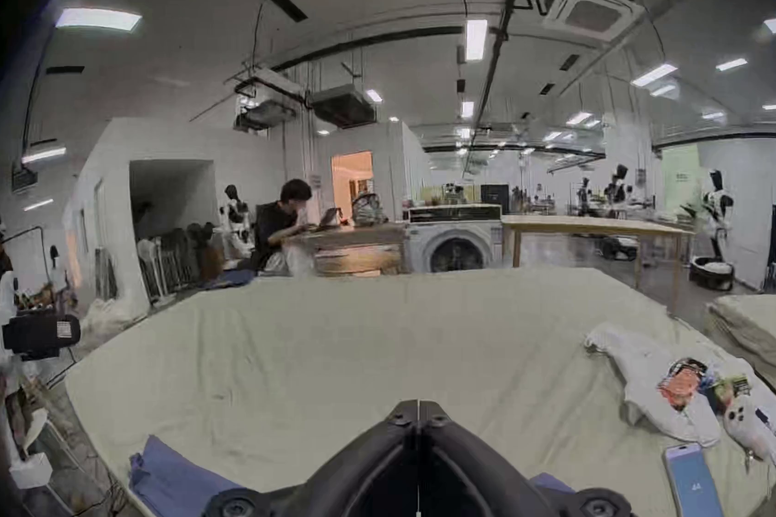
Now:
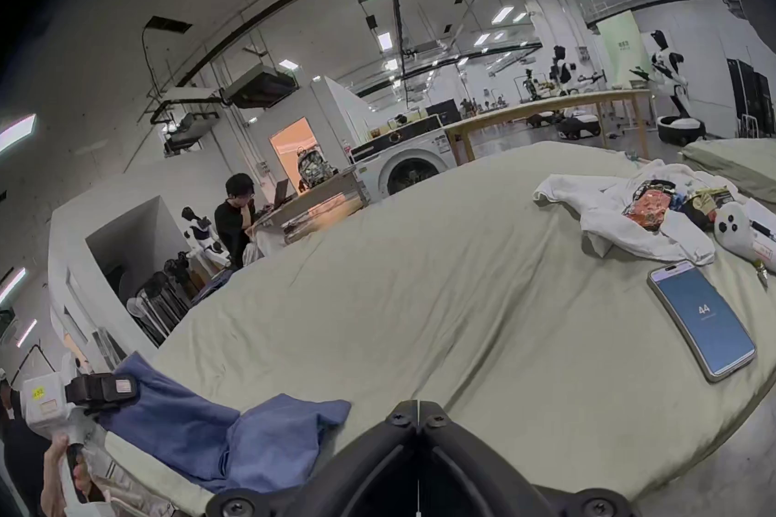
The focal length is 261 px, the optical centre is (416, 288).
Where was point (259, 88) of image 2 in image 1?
[341, 108]
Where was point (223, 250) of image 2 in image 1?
[248, 241]
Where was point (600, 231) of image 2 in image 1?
[639, 404]
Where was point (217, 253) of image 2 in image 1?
[242, 241]
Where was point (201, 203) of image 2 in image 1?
[247, 189]
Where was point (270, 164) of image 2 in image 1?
[323, 181]
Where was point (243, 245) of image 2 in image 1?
[272, 250]
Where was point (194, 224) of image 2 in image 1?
[232, 204]
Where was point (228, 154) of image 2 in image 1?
[289, 153]
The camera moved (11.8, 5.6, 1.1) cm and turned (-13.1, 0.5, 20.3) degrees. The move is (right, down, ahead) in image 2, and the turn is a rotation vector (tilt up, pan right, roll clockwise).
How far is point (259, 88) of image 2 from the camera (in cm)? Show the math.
Match in image 1: (341, 108)
Lens distortion: too large to triangulate
Estimated depth ≈ 370.0 cm
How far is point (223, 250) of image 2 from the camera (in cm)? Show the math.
Match in image 1: (248, 241)
Lens distortion: too large to triangulate
Estimated depth ≈ 338.4 cm
